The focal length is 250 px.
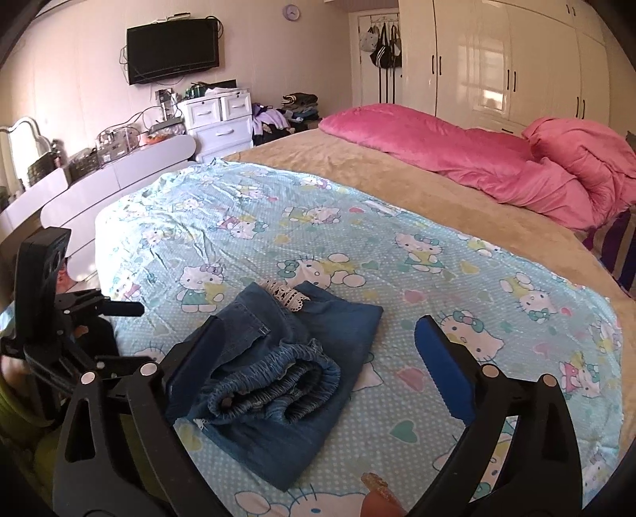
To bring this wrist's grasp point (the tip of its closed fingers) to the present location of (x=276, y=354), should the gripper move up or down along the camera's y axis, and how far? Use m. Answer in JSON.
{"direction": "down", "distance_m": 0.056}

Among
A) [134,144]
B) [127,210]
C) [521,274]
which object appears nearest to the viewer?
[521,274]

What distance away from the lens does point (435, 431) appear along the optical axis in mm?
177

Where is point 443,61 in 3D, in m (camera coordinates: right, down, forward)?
(1.266, -1.943, 1.645)

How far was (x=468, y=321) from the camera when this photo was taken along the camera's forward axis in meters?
0.285

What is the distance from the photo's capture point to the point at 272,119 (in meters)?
1.823

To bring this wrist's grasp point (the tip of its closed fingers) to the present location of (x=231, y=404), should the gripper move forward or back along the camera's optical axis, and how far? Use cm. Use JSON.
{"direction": "forward", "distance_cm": 4.7}

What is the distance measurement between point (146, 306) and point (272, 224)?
304 millimetres

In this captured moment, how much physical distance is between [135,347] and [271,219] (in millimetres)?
376

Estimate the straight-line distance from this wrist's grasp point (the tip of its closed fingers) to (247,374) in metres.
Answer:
0.119

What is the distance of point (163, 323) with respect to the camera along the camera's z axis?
30.1 cm

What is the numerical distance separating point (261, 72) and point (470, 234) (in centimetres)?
240.6

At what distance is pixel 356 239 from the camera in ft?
1.471

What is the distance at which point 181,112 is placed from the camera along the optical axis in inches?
53.63

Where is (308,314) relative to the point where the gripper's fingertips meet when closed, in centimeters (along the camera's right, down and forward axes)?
(-1.2, 3.8, 16.6)

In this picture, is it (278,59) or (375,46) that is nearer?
(278,59)

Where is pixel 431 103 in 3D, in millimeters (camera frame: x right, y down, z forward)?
(1197, -1583, 2025)

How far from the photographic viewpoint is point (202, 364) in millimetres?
83

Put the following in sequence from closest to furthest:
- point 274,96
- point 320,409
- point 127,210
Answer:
point 320,409, point 127,210, point 274,96

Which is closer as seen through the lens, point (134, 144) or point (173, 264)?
point (173, 264)

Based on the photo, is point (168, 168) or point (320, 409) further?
point (168, 168)

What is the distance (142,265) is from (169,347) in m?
0.235

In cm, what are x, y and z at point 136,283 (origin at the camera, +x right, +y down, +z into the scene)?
(-34.3, 5.6, 36.8)

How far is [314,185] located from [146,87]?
172.3cm

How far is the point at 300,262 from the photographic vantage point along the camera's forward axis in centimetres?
40.8

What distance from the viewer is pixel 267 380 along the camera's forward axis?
0.191m

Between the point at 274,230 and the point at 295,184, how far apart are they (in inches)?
9.26
